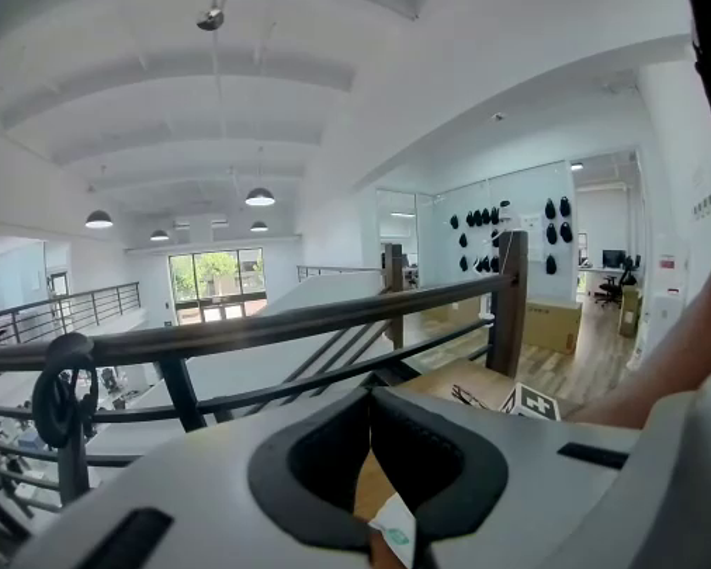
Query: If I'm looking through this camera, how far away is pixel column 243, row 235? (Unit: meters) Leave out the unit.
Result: 5.501
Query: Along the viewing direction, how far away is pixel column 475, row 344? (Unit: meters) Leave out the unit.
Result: 2.421
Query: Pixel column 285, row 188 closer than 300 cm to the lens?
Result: No.
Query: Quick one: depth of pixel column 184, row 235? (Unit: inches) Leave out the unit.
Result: 193.7
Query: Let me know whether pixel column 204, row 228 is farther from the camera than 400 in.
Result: No.
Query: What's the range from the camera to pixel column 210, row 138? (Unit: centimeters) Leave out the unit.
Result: 289.1
